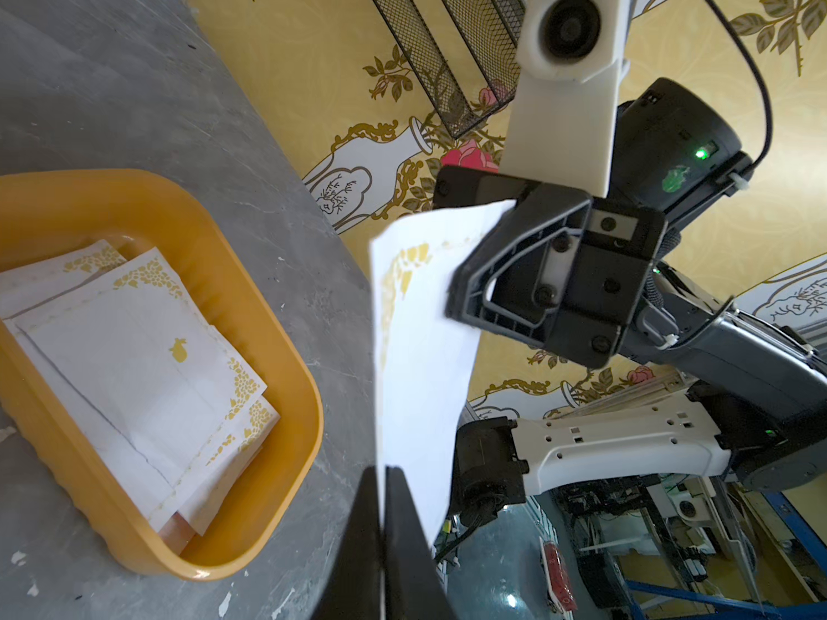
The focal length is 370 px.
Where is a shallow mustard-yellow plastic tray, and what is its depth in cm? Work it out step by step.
Location: (17, 219)
Opposite edges: (8, 175), (269, 536)
Apparent size = sqrt((269 - 8)^2 + (536 - 175)^2) = 445 px
True size: about 23.9 cm
Distance = focal length * true size / apparent size = 370 * 23.9 / 445 = 19.9 cm
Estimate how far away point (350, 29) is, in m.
0.60
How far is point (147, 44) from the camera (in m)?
0.45
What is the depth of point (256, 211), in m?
0.48
